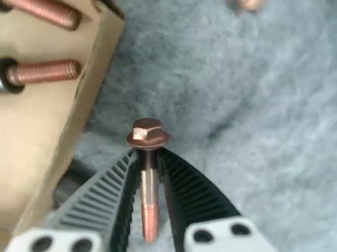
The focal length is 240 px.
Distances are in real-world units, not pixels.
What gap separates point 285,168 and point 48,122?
0.128 m

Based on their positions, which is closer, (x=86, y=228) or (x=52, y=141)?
(x=86, y=228)

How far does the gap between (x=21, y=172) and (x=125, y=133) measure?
0.068 metres

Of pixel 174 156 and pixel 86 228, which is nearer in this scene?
pixel 86 228

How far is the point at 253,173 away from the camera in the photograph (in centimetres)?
12.5

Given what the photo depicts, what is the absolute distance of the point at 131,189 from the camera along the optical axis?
107 millimetres

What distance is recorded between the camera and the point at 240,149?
121 millimetres

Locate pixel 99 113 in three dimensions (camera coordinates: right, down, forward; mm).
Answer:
(-34, -7, 126)

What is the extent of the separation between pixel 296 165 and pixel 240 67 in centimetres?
5.8

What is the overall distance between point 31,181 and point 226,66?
5.00 inches

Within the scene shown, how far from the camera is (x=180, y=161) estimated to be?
0.371ft

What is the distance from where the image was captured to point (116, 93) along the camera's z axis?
0.400ft

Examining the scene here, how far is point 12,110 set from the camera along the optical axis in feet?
0.422

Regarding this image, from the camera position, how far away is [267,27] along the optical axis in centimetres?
10.6

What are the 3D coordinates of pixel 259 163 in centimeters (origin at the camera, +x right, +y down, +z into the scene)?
(4.9, 1.9, 12.3)

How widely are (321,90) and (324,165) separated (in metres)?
0.039

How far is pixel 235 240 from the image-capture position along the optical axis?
7.1 centimetres

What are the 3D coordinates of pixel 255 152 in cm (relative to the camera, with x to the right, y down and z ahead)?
(4.6, 1.4, 12.1)

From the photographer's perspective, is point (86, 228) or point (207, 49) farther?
point (207, 49)

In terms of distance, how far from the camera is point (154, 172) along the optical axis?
12.0 cm

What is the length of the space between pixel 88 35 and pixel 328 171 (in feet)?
0.458
